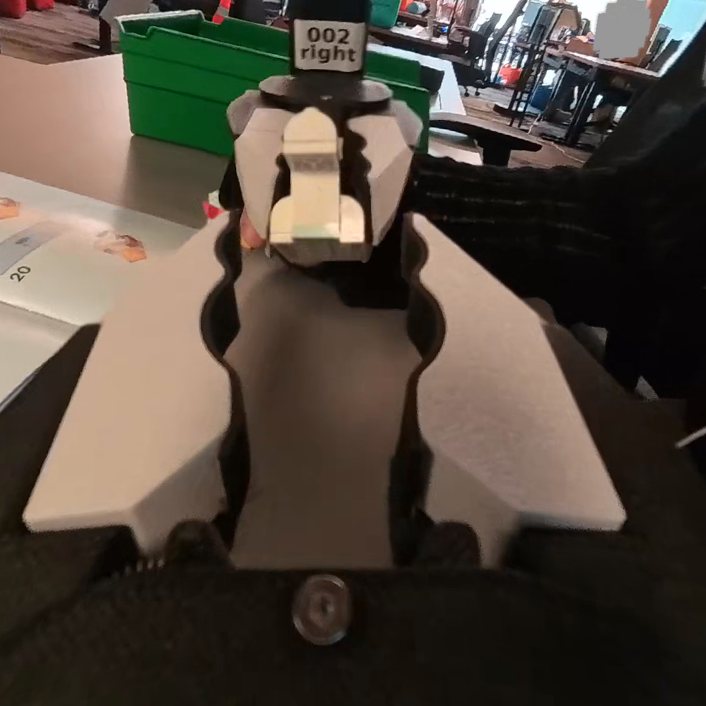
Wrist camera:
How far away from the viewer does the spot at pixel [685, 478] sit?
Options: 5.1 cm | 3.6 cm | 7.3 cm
7.3 cm
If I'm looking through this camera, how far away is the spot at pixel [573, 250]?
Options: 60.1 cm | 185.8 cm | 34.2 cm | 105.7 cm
34.2 cm
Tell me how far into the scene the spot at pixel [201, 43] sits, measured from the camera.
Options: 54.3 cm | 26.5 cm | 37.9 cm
37.9 cm
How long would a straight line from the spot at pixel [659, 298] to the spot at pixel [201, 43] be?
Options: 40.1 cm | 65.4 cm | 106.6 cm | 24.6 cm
40.1 cm
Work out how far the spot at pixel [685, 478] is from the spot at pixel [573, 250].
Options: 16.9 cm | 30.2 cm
30.2 cm
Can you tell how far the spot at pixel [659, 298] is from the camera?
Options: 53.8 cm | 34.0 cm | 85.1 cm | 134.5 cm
34.0 cm
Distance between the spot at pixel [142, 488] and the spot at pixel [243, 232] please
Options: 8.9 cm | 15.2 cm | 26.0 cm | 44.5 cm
26.0 cm
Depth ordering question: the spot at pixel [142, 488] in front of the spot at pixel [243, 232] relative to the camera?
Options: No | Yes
Yes
